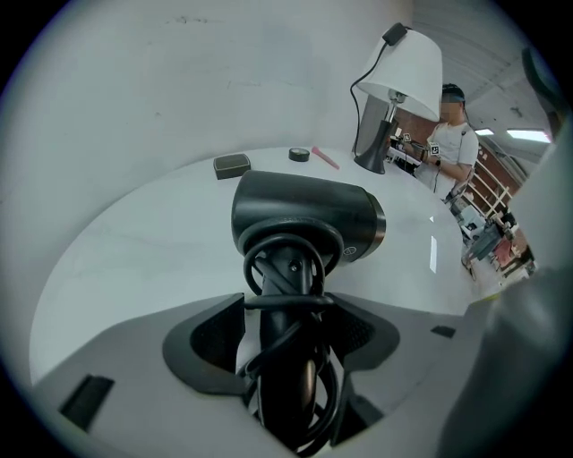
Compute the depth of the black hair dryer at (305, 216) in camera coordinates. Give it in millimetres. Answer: 102 mm
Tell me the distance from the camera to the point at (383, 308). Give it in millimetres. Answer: 65 mm
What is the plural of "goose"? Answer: Geese.
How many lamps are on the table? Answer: There is one lamp on the table.
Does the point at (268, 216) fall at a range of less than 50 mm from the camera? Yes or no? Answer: no
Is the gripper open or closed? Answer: The gripper is closed around the handle of the hair dryer.
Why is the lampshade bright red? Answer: It isn't red; it's white.
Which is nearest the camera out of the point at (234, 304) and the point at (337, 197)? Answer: the point at (234, 304)
